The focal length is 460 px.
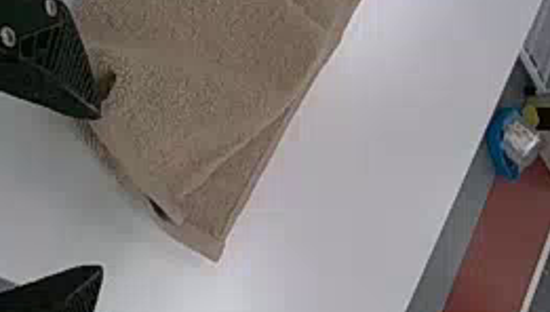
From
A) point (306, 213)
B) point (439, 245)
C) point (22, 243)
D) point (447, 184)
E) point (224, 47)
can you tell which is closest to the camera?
point (22, 243)

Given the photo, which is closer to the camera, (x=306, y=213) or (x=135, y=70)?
(x=135, y=70)

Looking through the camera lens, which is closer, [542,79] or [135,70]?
[135,70]

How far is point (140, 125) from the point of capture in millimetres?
281

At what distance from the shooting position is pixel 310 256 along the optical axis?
0.390m

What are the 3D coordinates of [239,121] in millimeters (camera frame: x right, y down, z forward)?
(-25, -24, 321)

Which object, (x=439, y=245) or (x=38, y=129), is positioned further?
(x=439, y=245)

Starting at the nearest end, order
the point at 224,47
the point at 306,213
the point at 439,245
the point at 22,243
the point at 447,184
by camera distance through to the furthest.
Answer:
the point at 22,243 < the point at 224,47 < the point at 306,213 < the point at 447,184 < the point at 439,245

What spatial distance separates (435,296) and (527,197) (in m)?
0.912

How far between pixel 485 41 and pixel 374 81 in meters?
0.195

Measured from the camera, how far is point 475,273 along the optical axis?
2249 mm

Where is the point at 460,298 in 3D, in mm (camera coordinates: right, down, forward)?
(896, 689, 2178)

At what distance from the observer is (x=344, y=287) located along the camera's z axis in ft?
1.381

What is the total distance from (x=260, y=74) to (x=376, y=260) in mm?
224

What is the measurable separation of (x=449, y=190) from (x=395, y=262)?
0.368ft

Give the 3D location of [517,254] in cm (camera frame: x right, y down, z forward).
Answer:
(134.7, 54.7, 252.5)

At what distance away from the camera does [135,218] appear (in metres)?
0.294

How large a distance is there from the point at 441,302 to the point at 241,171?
2.025 m

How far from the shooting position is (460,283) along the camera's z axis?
2.161 metres

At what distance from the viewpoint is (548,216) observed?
2742 millimetres

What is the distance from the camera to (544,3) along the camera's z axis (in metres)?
2.193

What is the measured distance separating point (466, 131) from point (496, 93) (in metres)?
0.076

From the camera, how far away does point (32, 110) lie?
253mm
